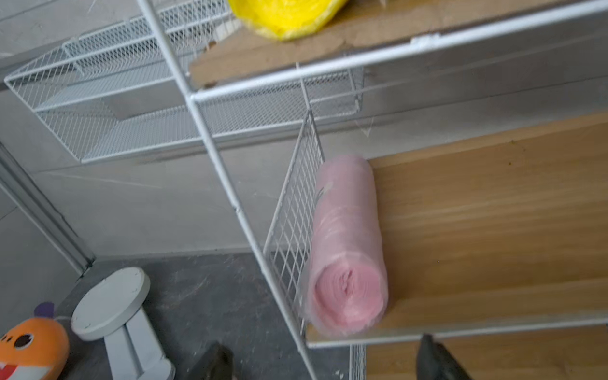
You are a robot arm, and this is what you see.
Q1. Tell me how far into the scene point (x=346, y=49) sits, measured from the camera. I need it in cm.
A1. Depth: 11.2 cm.

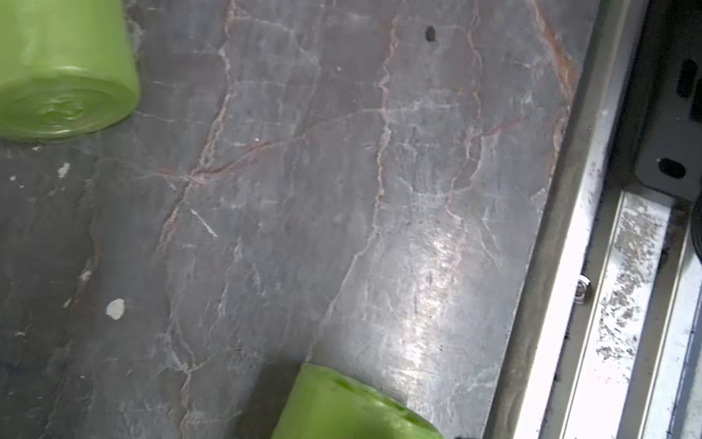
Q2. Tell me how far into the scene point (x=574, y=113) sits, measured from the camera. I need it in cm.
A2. Depth: 19.5 cm.

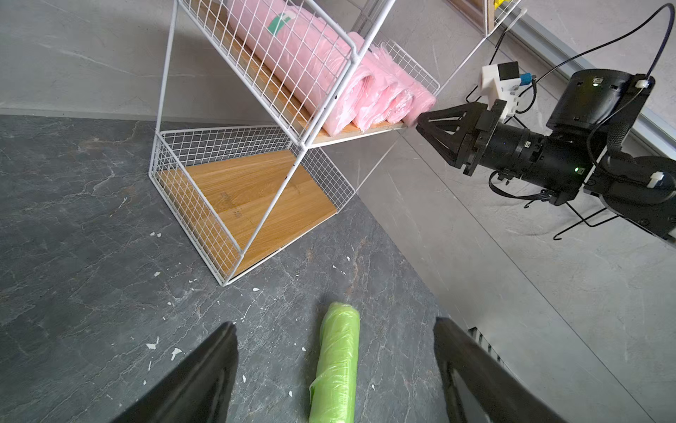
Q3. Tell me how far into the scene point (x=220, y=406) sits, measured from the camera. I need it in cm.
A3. Depth: 8.0 cm.

